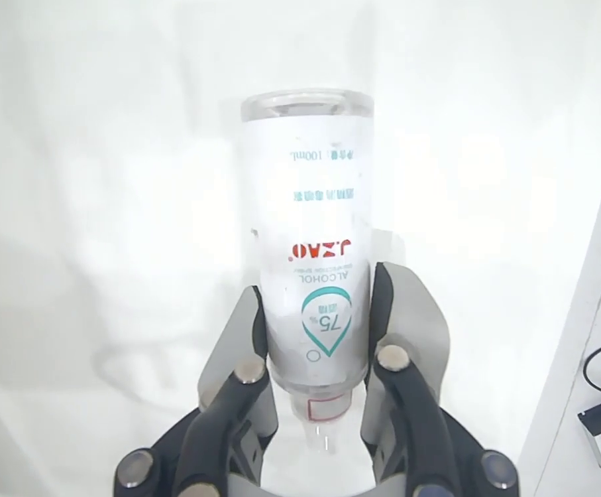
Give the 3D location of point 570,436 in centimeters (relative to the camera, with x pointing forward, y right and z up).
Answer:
(77.5, 76.6, -53.5)

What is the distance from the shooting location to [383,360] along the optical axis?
77 millimetres

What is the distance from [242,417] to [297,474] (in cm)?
14.7

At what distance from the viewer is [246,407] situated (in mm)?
74

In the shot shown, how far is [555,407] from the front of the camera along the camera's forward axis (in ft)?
2.495

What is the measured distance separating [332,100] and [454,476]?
8.2cm

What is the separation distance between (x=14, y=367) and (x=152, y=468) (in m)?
0.185

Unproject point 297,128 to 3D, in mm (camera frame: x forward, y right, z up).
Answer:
(74, -1, 27)

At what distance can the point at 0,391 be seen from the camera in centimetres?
20.0

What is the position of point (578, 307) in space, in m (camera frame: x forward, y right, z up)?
(0.673, 0.660, -0.140)

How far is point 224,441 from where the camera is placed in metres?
0.068

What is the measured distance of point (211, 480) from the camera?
0.061 meters

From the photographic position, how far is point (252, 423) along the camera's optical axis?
0.249 ft

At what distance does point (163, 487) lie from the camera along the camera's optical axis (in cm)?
6.4

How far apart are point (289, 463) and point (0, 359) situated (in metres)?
0.179

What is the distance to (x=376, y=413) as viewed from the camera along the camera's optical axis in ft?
0.248

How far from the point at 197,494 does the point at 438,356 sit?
2.49 inches
